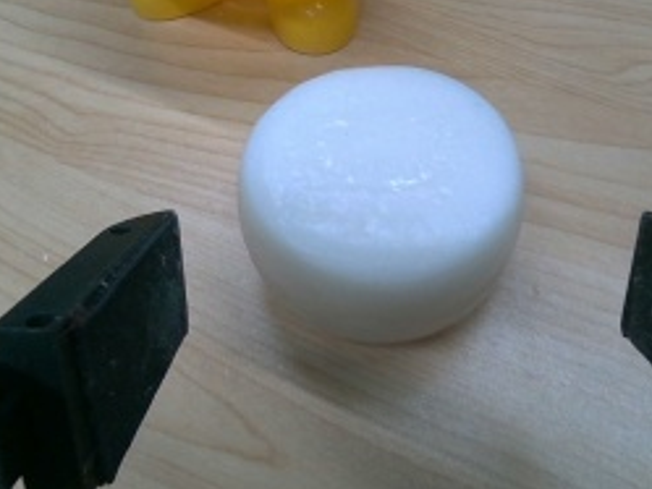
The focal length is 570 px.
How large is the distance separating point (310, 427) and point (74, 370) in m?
0.074

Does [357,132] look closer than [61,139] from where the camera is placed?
Yes

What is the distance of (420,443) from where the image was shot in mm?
128

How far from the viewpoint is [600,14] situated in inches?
7.74

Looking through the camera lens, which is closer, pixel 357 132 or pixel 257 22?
pixel 357 132

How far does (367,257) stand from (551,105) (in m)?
0.101

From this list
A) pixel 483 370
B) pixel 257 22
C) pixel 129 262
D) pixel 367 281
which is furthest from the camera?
pixel 257 22

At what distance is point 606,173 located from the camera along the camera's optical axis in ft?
0.529

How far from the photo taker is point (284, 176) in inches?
4.80

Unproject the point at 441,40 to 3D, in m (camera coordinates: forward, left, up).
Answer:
(0.194, -0.040, 0.072)

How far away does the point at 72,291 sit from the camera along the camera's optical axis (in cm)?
7.2

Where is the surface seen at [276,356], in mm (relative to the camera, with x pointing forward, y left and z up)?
(141, 12, -27)

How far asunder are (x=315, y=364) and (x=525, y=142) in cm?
9.2

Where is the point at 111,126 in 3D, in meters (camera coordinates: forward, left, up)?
(0.183, 0.068, 0.038)

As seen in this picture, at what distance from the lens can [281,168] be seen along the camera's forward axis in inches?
4.85

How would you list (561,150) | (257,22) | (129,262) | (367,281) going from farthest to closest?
(257,22)
(561,150)
(367,281)
(129,262)

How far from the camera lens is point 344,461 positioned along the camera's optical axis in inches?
5.02

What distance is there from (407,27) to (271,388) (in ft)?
0.440

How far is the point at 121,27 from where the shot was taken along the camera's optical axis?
0.686 ft

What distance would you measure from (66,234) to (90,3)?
10.6 cm

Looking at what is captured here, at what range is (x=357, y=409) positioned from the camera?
13.3cm

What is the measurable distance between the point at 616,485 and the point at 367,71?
109 millimetres

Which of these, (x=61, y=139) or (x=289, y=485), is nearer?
(x=289, y=485)
